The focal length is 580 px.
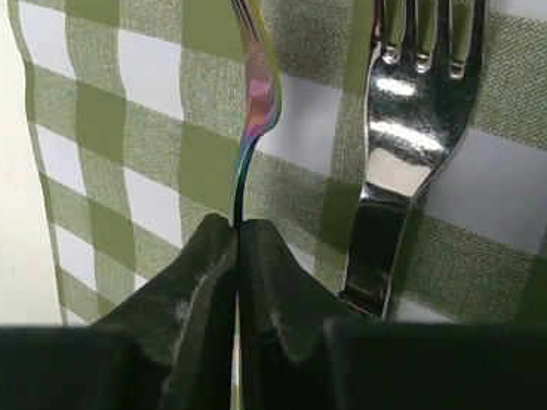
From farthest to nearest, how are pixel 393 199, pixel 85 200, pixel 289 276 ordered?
pixel 85 200 → pixel 393 199 → pixel 289 276

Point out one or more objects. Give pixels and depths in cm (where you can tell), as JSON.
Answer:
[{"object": "rainbow fork", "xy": [249, 86]}, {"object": "silver fork", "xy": [417, 70], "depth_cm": 12.0}]

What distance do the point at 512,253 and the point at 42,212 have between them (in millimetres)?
192

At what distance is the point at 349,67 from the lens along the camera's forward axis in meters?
0.131

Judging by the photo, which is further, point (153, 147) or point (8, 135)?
point (8, 135)

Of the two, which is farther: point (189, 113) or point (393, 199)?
point (189, 113)

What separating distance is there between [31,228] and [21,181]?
2.4 centimetres

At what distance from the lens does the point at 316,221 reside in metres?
0.155

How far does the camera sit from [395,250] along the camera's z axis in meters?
0.137

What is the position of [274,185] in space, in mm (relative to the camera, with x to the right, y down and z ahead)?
(0, -5, 159)

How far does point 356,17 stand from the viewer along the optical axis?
12.4 cm

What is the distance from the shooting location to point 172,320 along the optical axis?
0.263 feet

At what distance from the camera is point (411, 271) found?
0.473 ft

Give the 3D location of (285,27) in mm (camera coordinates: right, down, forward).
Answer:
(3, -42, 136)

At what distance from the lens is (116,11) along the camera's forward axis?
0.548ft

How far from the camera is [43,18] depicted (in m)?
0.188

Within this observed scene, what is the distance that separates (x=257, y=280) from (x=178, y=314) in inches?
0.76

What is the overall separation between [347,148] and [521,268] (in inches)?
1.81
